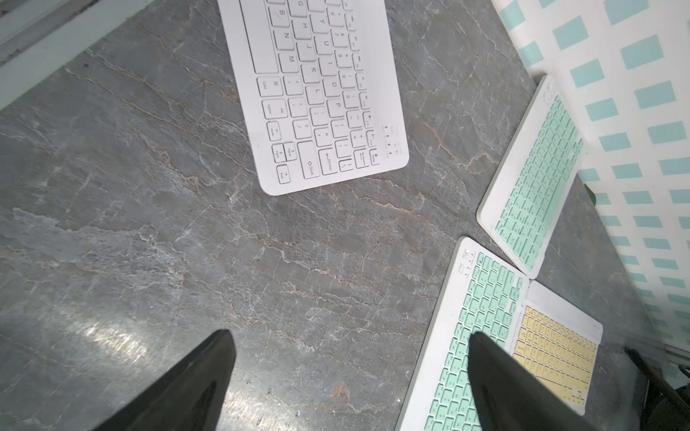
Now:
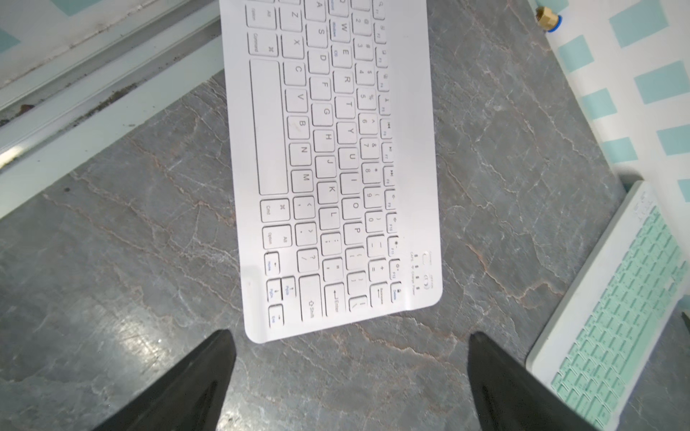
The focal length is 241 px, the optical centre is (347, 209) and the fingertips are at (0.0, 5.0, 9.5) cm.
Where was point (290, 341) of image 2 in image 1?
[296, 198]
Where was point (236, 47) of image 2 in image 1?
out of view
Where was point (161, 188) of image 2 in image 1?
[170, 67]
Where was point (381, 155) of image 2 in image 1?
[349, 43]
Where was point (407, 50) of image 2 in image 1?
out of view
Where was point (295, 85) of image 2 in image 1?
out of view
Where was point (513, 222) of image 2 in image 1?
[456, 106]
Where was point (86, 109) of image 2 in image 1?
out of view
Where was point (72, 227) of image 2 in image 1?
[97, 98]
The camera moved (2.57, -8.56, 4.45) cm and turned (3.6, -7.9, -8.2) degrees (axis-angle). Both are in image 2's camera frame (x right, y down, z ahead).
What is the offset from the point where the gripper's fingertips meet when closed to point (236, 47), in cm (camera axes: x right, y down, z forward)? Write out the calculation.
Match in image 1: out of view, so can't triangulate
Estimated depth ≈ 15.2 cm
Right of the camera ≈ -7.0 cm
Down from the camera ≈ -9.5 cm
From the fingertips = (right, down, depth) − fingertips = (-7.0, -9.5, 15.2) − (0.0, 5.0, 9.5) = (-7.0, -14.5, 5.7) cm
Would the fingertips close on that exact spot? no
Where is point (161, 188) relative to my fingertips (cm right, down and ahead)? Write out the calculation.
Match in image 1: (170, 67)
Lens distortion: small, but non-square pixels can throw off triangulation
Estimated depth ≈ 14.5 cm
Right of the camera = (x − centre x) × depth ÷ focal length = (161 − 347) × 14.5 ÷ 241 = -11.2 cm
Down from the camera = (y − centre y) × depth ÷ focal length = (188 − 209) × 14.5 ÷ 241 = -1.3 cm
From the fingertips = (right, down, depth) − fingertips = (-11.2, -1.3, 14.5) − (0.0, 5.0, 9.5) = (-11.2, -6.3, 5.0) cm
Would the fingertips close on that exact spot? no
